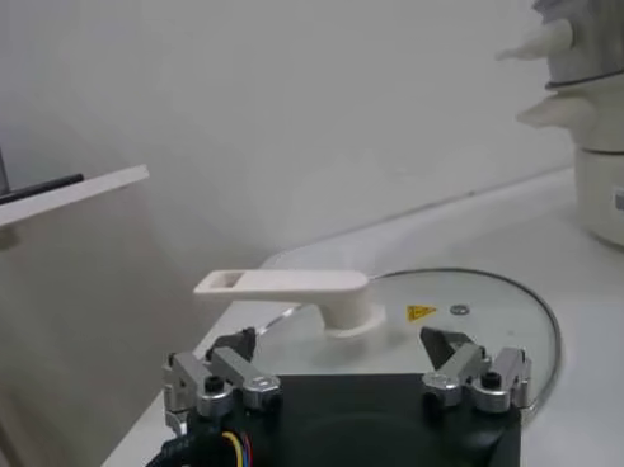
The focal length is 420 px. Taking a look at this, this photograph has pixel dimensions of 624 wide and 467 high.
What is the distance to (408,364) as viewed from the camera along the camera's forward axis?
0.976 ft

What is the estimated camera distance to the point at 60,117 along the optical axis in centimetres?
79.1

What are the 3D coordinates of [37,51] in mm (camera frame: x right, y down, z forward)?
(-499, -331, 762)

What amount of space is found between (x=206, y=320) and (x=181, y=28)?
1.777 feet

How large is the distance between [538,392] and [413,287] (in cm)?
19.5

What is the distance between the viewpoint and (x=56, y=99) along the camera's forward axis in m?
0.78

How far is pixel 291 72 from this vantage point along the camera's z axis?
679 millimetres

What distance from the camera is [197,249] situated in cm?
80.9

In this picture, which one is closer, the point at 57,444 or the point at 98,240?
the point at 98,240

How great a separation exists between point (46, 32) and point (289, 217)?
545mm

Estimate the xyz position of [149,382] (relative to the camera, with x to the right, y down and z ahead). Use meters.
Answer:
(-0.364, 0.334, 0.934)

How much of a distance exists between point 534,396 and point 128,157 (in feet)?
2.50

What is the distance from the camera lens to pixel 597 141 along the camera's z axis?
1.033ft

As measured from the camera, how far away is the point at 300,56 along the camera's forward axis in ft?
2.19

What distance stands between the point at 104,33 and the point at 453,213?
0.66 metres

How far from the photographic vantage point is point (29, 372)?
3.302 feet

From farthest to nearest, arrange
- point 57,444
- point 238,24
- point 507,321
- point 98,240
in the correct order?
point 57,444 > point 98,240 > point 238,24 > point 507,321

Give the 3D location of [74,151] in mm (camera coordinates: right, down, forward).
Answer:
(-457, -157, 805)

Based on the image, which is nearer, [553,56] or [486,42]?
[553,56]

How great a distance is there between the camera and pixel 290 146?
714 millimetres

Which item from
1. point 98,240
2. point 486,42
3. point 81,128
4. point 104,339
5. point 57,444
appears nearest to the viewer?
point 486,42

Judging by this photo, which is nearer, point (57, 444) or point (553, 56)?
point (553, 56)

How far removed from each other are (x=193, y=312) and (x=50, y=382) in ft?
1.51
